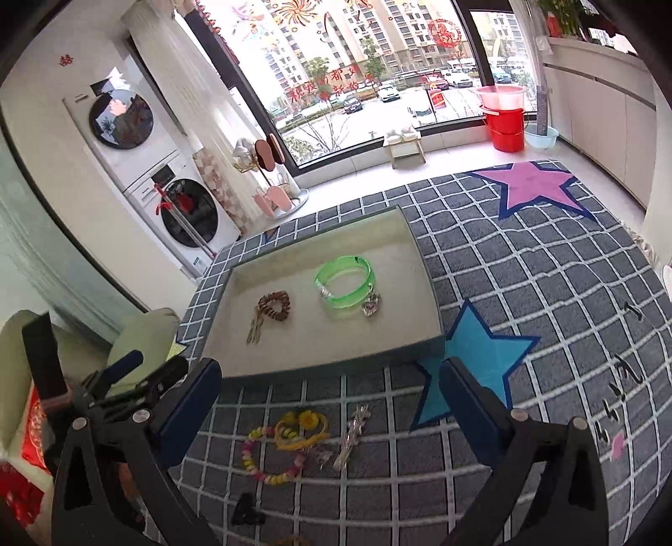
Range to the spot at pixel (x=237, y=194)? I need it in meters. 1.85 m.
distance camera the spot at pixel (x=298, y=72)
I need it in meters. 1.38 m.
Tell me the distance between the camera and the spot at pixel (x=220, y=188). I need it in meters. 1.71 m.
